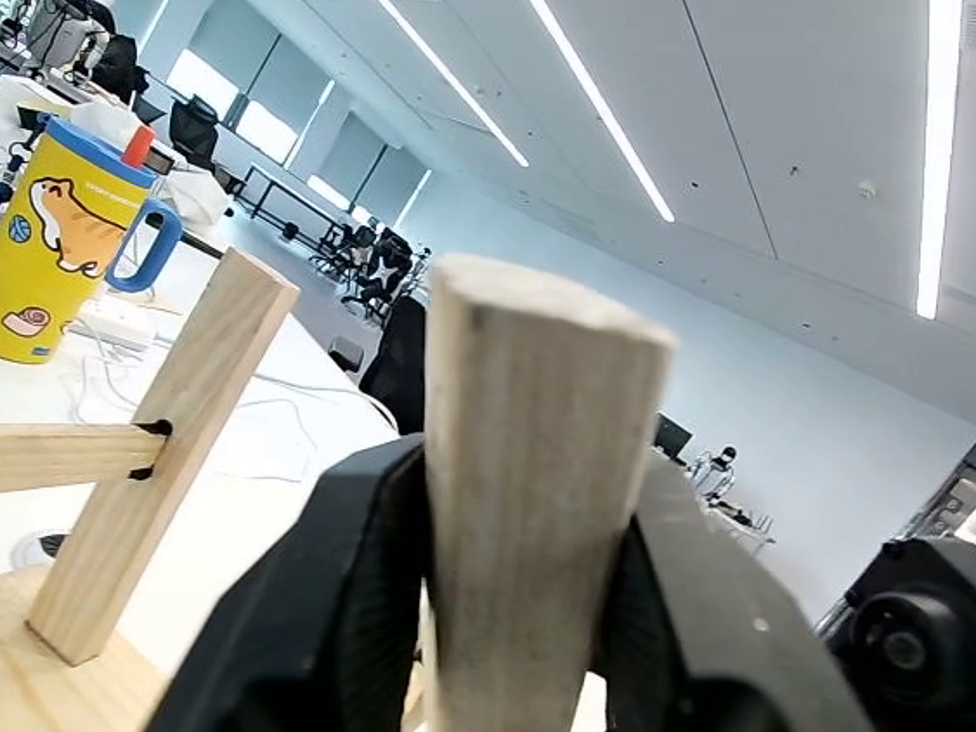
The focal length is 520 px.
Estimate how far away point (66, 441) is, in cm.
20.4
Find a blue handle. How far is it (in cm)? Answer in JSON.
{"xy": [143, 280], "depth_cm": 55.2}
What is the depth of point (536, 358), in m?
0.060
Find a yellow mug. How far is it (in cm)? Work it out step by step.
Pixel: (80, 202)
Edge pixels: (28, 363), (122, 161)
Size in pixels = √((122 - 28)² + (363 - 161)²) = 223 px
Physical size ≈ 20.5 cm
Distance from the camera = focal length × physical size / size in pixels = 520 × 20.5 / 223 = 47.8 cm
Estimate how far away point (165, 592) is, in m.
0.356
